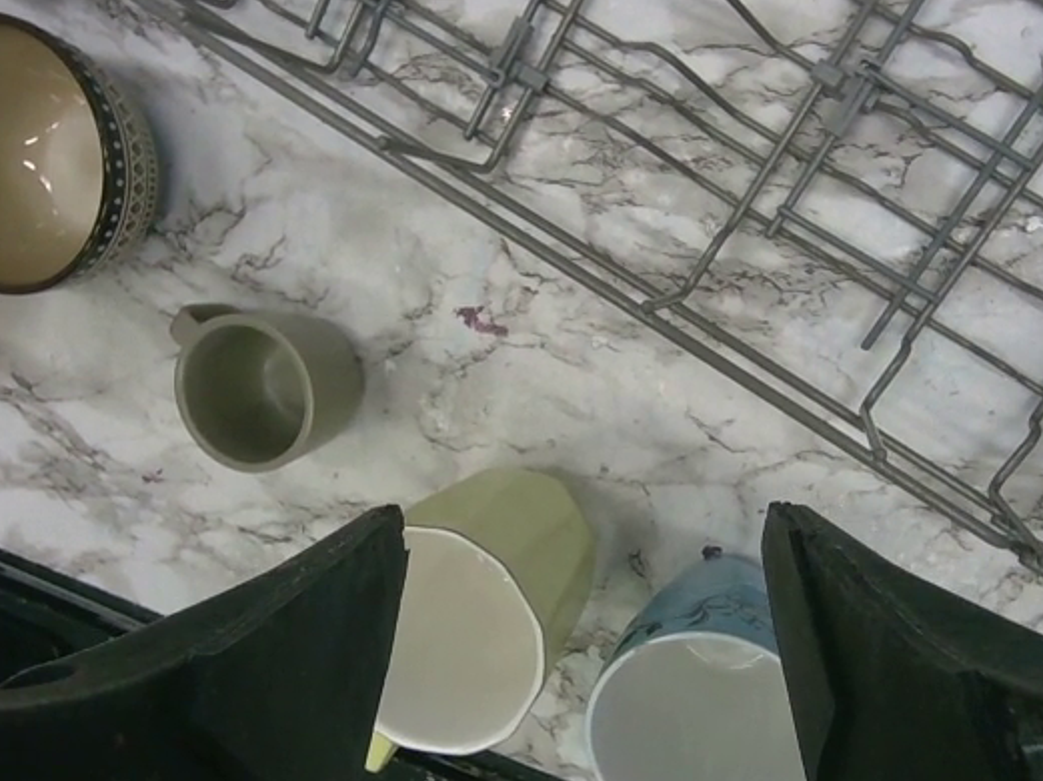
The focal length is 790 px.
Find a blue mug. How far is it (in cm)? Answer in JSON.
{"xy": [689, 731], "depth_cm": 29.0}
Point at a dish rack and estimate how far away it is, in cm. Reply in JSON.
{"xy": [361, 27], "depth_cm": 33.9}
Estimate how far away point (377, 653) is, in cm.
12.9
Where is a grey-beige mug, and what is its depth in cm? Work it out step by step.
Location: (267, 381)
Opposite edges: (267, 313), (267, 469)
Apparent span = 469 − 313 = 156 px
True span ≈ 6.6 cm
Distance from the camera = focal length × true span / apparent span = 790 × 6.6 / 156 = 33.4 cm
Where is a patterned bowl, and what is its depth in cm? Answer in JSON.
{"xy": [63, 157], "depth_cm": 37.8}
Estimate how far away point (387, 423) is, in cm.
37.4
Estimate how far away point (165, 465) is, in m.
0.406
